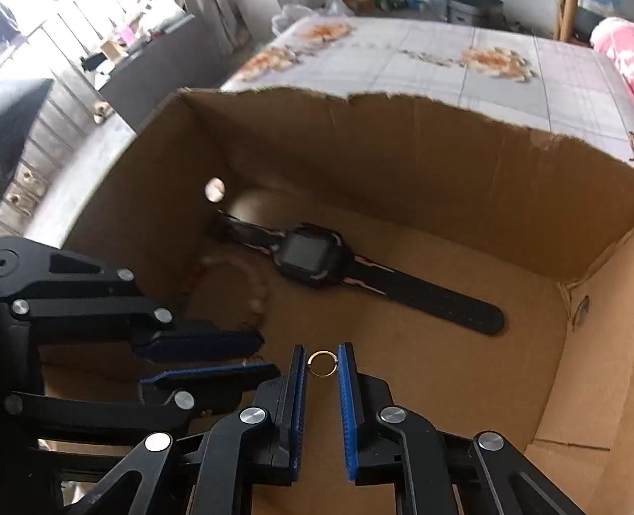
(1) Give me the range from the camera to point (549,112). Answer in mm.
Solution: 250 mm
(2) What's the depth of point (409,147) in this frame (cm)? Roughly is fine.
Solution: 17 cm
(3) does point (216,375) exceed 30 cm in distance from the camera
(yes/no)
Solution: No
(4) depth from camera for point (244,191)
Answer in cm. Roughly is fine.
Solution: 29 cm
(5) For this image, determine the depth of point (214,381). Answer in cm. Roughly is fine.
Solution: 10 cm
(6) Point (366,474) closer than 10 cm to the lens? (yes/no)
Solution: Yes
